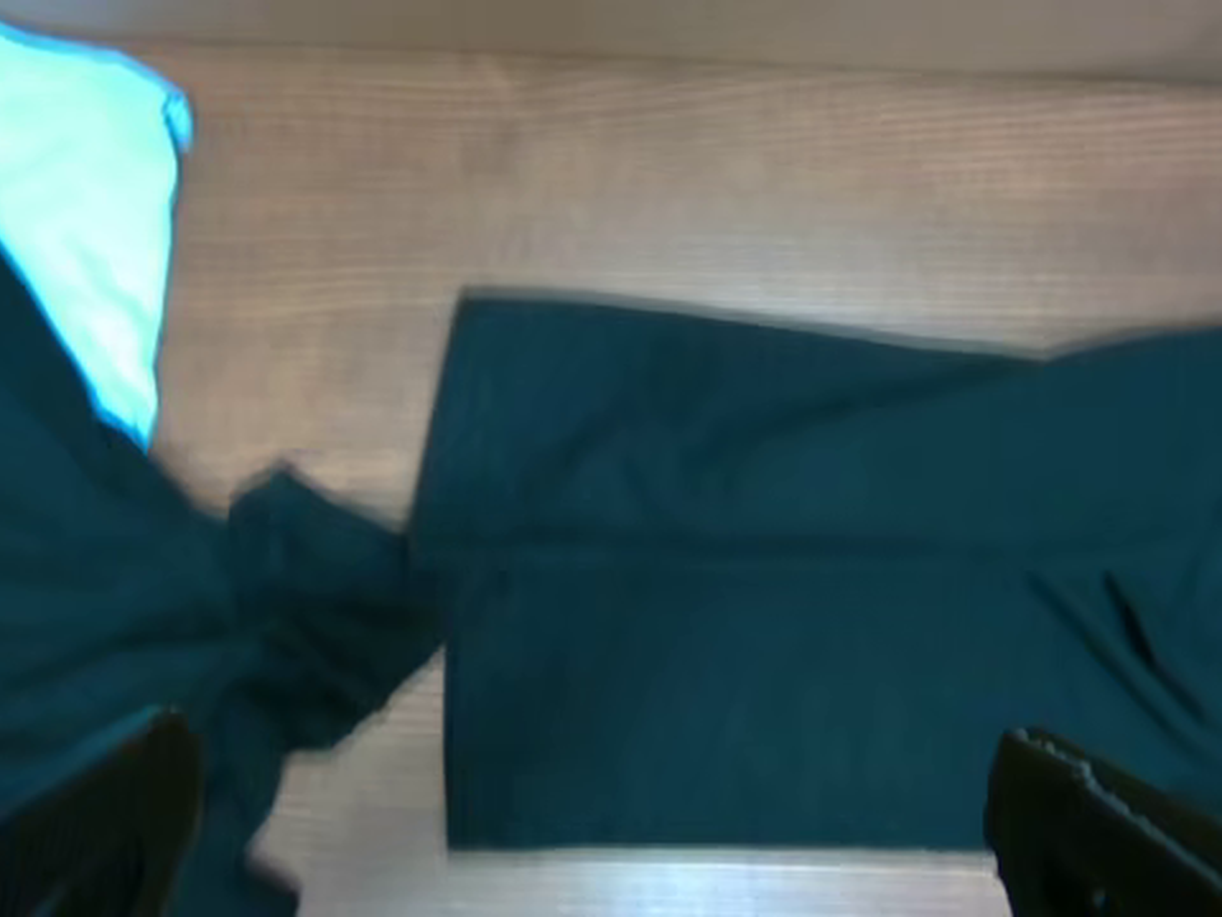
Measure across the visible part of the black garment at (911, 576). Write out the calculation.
Real size ~ 27.5 cm
Edges: (911, 845), (912, 351)
Size in pixels = sqrt((912 - 911)**2 + (845 - 351)**2) = 494 px
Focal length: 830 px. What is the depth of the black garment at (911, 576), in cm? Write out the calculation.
Distance = focal length * real size / size in pixels = 830 * 27.5 / 494 = 46.2 cm
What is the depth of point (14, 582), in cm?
42.8
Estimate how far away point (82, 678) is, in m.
0.42
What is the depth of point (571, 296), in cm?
49.1
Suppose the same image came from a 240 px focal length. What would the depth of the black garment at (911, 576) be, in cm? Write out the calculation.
Distance = focal length * real size / size in pixels = 240 * 27.5 / 494 = 13.4 cm
